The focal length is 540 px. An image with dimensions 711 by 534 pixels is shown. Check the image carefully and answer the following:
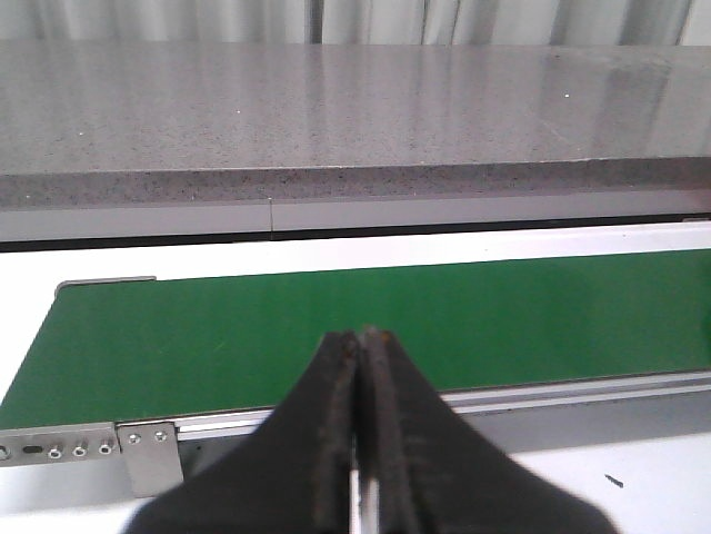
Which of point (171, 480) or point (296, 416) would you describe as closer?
point (296, 416)

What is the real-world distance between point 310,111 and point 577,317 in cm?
47.6

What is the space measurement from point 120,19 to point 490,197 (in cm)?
82.2

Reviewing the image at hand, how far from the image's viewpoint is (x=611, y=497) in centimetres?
38.0

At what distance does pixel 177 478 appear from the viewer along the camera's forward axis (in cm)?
36.4

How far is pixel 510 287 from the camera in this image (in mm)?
471

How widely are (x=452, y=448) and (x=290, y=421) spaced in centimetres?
2.4

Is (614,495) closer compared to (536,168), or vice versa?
(614,495)

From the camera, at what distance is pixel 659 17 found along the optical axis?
3.946ft

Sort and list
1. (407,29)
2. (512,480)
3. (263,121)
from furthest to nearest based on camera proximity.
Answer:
1. (407,29)
2. (263,121)
3. (512,480)

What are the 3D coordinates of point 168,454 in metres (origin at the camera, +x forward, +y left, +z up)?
(0.350, 0.120, -0.135)

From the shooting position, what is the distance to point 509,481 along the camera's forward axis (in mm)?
66

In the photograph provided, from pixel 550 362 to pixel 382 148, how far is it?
13.86 inches

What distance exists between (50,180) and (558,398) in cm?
52.7

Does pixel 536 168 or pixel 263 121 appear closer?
pixel 536 168

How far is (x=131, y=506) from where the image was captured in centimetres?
36.3

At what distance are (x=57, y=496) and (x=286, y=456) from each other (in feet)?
1.245

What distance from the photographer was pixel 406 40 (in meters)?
1.145

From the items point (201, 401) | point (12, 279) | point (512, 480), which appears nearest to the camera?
point (512, 480)

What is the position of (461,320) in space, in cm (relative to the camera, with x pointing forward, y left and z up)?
(43.0, -8.3, -6.2)

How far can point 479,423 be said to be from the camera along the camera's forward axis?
42.8 cm

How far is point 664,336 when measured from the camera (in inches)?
16.46

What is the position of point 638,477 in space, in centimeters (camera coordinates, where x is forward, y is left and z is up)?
(39.4, -20.2, -16.9)
